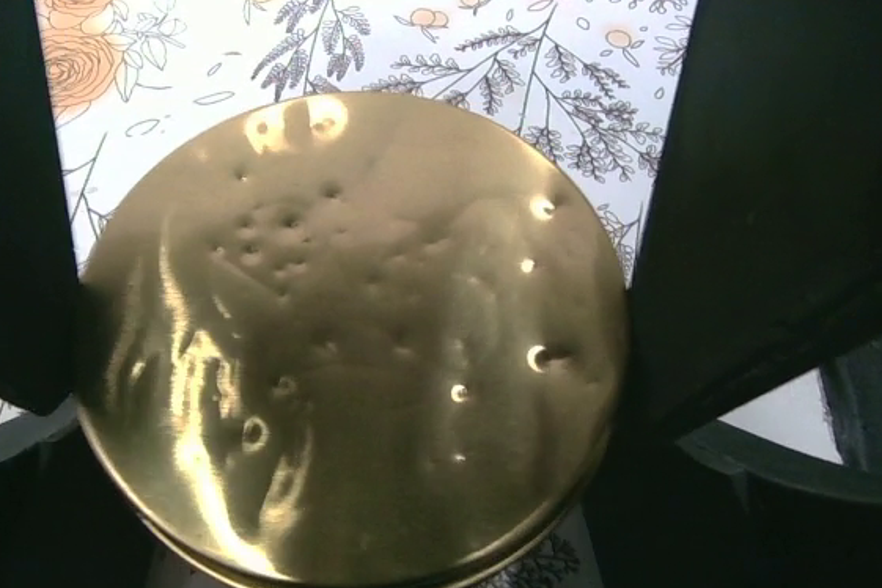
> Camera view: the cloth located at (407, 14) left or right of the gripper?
Right
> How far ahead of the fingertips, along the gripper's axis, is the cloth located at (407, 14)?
Around 13.5cm
